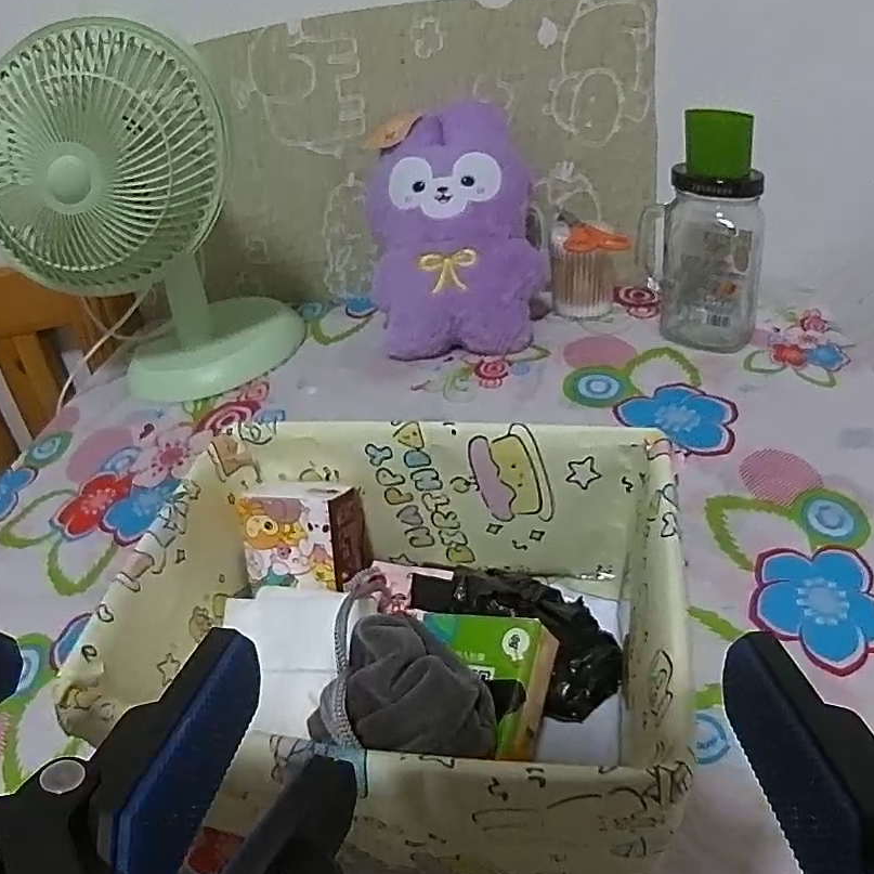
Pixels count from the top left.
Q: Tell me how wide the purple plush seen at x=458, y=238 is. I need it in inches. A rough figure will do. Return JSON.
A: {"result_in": 5}
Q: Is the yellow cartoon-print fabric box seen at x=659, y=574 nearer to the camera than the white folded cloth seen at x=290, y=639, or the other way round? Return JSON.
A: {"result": "yellow cartoon-print fabric box"}
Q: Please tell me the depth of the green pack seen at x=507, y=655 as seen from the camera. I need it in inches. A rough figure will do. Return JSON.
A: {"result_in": 9}
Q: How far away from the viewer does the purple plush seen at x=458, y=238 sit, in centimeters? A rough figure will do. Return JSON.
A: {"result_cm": 49}
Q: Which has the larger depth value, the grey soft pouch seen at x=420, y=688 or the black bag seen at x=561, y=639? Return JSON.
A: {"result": "black bag"}
